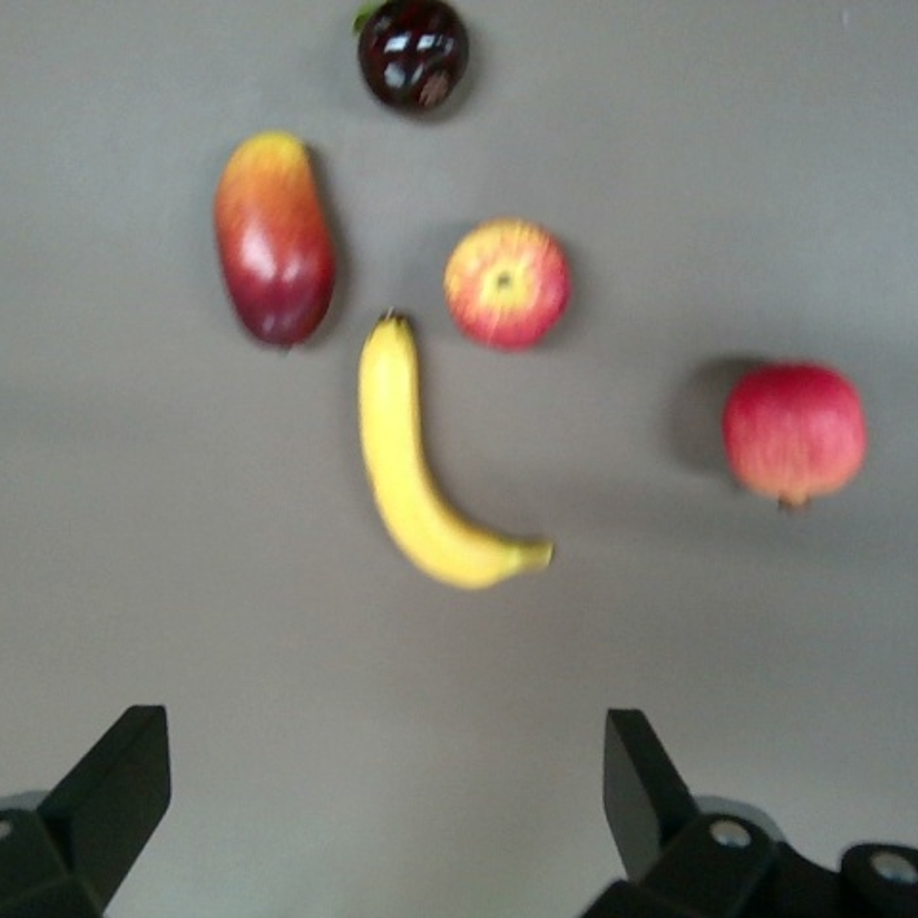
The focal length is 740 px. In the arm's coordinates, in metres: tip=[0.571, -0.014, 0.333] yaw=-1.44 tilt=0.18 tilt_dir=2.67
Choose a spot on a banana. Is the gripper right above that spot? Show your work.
Banana: at (400, 467)
Spot straight below the gripper: (469, 440)
Error right in the picture ≈ -0.041 m
Error up in the picture ≈ -0.010 m
Picture right, in the arm's axes = (cos(yaw), sin(yaw)) = (cos(-1.44), sin(-1.44)) = (0.130, -0.991)
Picture up, in the arm's axes = (-sin(yaw), cos(yaw)) = (0.991, 0.130)
Move = error right * picture right + error up * picture up = -0.041 * (0.130, -0.991) + (-0.010) * (0.991, 0.130) = (-0.015, 0.039) m
Target = tip + move = (0.571, -0.014) + (-0.015, 0.039) = (0.556, 0.025) m
Distance to move = sqrt((-0.015)^2 + 0.039^2) = 0.042 m
Lined up (within 0.02 m)? 0.042 >= 0.02, so no
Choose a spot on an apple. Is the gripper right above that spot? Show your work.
Apple: at (509, 284)
Spot straight below the gripper: (469, 440)
Error right in the picture ≈ 0.026 m
Error up in the picture ≈ 0.099 m
Picture right, in the arm's axes = (cos(yaw), sin(yaw)) = (cos(-1.44), sin(-1.44)) = (0.130, -0.991)
Picture up, in the arm's axes = (-sin(yaw), cos(yaw)) = (0.991, 0.130)
Move = error right * picture right + error up * picture up = 0.026 * (0.130, -0.991) + 0.099 * (0.991, 0.130) = (0.101, -0.013) m
Target = tip + move = (0.571, -0.014) + (0.101, -0.013) = (0.672, -0.027) m
Distance to move = sqrt(0.101^2 + (-0.013)^2) = 0.102 m
Lined up (within 0.02 m)? 0.102 >= 0.02, so no
